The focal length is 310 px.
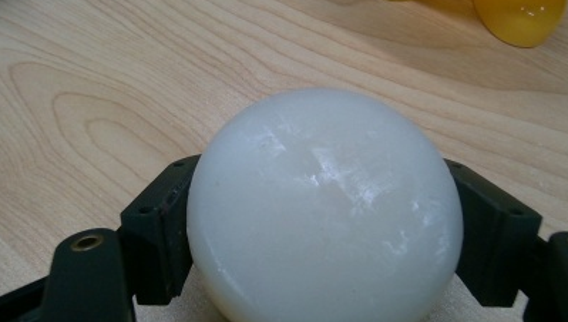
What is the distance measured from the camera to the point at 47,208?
10.6 cm

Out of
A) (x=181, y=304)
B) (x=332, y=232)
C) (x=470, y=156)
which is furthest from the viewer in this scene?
(x=470, y=156)

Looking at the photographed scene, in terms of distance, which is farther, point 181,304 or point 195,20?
point 195,20

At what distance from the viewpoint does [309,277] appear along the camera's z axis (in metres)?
0.058

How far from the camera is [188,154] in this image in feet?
0.377

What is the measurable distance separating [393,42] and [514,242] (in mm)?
103

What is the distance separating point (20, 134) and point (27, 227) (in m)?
0.039

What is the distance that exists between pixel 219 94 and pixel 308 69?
0.039 meters

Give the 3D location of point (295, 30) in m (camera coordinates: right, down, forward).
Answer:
(0.005, -0.060, 0.143)

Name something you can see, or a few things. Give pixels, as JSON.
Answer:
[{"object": "white ball", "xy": [323, 213]}]

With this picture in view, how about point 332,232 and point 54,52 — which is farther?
point 54,52

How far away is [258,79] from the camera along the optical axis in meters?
0.130

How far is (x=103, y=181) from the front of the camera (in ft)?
0.362

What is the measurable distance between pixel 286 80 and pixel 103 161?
7.7 cm

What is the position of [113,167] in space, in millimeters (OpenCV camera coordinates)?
(-62, 2, 113)

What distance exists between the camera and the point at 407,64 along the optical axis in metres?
0.133

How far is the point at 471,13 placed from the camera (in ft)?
0.484

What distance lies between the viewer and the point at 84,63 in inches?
5.34
